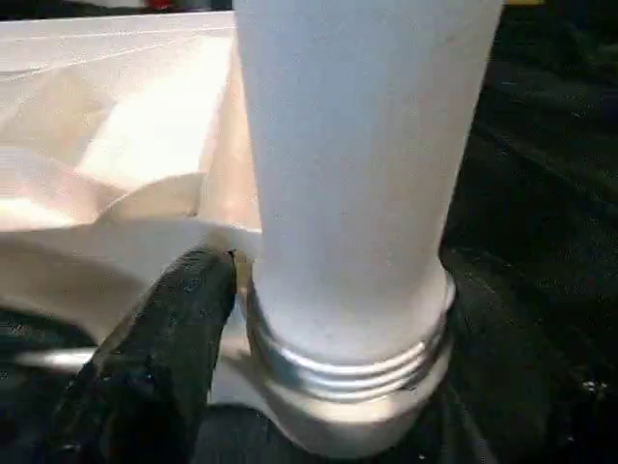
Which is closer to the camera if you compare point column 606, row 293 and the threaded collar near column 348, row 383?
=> the threaded collar near column 348, row 383
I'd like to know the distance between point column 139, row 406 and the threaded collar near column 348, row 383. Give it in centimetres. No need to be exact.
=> ~4 centimetres
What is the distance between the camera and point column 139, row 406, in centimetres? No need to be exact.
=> ~6 centimetres
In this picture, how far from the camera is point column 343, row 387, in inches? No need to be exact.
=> ~3 inches
